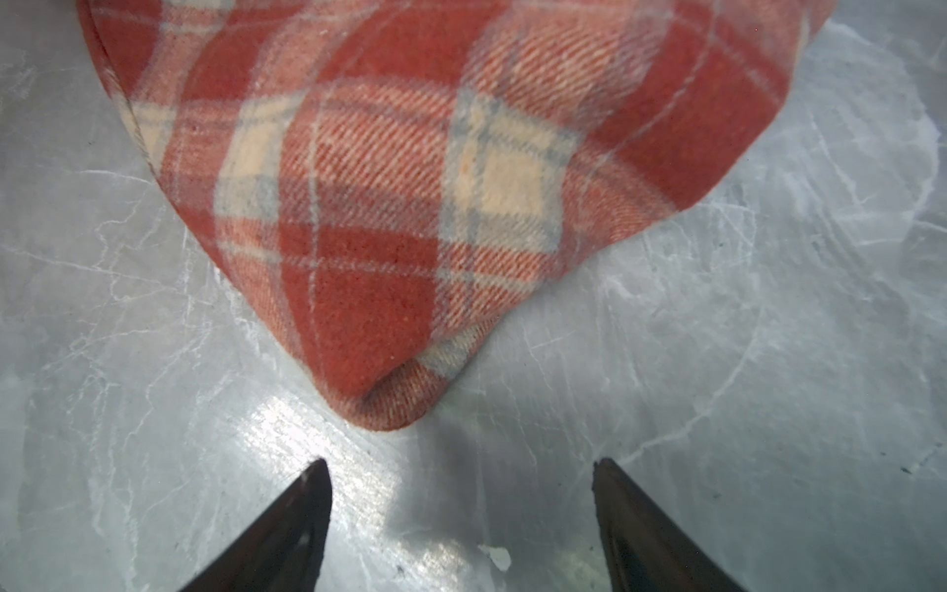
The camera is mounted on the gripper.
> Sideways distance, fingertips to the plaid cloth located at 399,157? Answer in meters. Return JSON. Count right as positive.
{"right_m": -0.016}
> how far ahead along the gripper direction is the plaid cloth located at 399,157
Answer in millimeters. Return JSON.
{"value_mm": 34}
